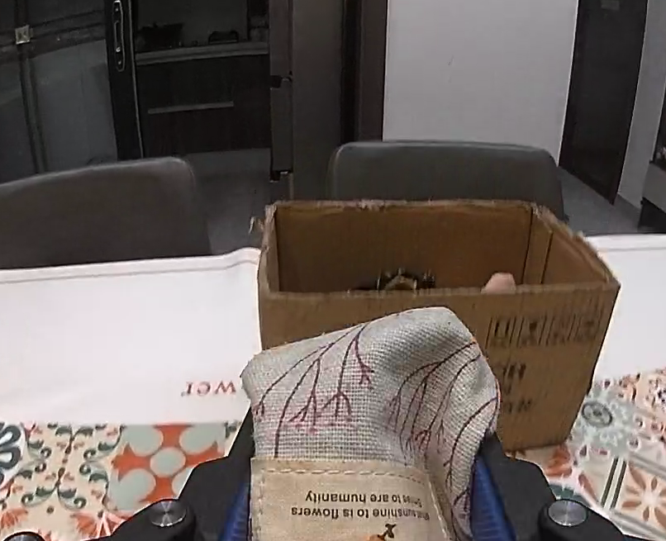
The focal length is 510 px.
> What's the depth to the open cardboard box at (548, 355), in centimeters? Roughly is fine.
It's roughly 31 cm from the lens.
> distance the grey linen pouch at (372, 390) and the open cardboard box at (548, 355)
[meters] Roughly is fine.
Straight line: 0.25 m.
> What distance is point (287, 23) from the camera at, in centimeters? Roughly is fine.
About 148 cm.
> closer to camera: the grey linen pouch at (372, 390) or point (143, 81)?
I'd say the grey linen pouch at (372, 390).
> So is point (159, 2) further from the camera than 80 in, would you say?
Yes
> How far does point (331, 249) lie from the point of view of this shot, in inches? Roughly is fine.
Around 17 in.
